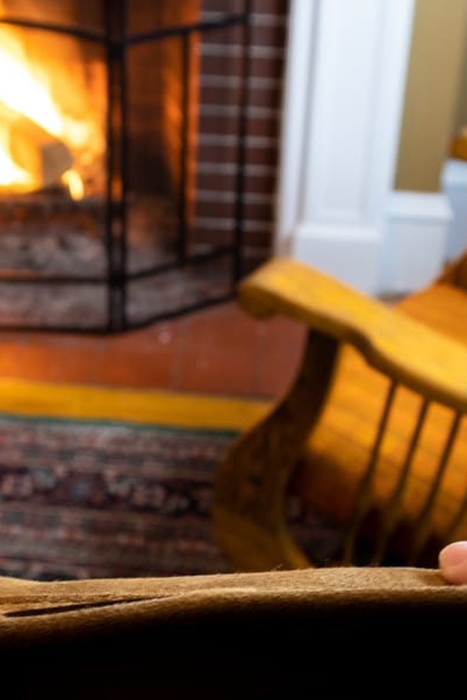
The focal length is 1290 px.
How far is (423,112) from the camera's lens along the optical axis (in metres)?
2.83

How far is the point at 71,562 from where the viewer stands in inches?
80.7

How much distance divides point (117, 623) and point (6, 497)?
1671mm

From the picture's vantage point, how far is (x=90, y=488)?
2237mm

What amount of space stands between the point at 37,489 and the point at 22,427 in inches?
8.2

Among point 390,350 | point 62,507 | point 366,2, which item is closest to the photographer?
point 390,350

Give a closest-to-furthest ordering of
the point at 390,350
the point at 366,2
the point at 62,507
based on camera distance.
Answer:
the point at 390,350
the point at 62,507
the point at 366,2

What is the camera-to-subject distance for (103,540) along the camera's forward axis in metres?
2.10

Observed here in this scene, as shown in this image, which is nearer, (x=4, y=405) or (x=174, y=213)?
(x=4, y=405)

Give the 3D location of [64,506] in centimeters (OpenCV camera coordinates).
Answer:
(-29, 27, 218)

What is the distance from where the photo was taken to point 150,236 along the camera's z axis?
3.07 metres

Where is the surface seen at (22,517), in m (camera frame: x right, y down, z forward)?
(-0.36, 0.28, 2.15)

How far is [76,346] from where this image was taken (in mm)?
2721

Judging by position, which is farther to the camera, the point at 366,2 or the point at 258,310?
the point at 366,2

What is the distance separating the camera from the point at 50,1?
311cm

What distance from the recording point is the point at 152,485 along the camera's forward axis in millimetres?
2251

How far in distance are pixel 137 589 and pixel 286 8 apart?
2303mm

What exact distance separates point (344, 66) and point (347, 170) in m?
0.22

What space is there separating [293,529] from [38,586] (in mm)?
1576

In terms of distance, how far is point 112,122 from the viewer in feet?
8.26

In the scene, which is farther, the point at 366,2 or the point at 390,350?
the point at 366,2

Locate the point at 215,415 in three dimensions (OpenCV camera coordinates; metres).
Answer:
(-0.04, 0.13, 2.49)

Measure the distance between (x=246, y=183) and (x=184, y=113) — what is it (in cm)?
25
